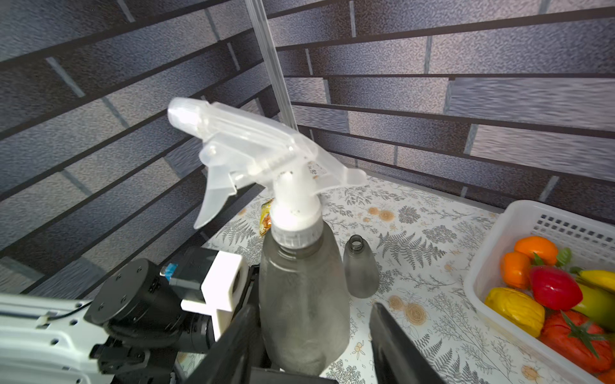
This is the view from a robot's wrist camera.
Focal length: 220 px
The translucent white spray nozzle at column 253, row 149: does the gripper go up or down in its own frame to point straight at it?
In the gripper frame, pointing straight at the translucent white spray nozzle at column 253, row 149 requires the gripper to move up.

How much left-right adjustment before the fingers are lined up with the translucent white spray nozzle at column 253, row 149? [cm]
Probably 2.8 centimeters to the left.

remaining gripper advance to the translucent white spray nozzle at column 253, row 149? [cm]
3.6 centimeters ahead.

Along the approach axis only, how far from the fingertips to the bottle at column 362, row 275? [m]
Something like 0.257 meters.

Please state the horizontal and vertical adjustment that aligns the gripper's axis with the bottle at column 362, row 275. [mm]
The in-plane displacement from the gripper axis to the bottle at column 362, row 275 amounts to 101 millimeters to the right and 242 millimeters down.

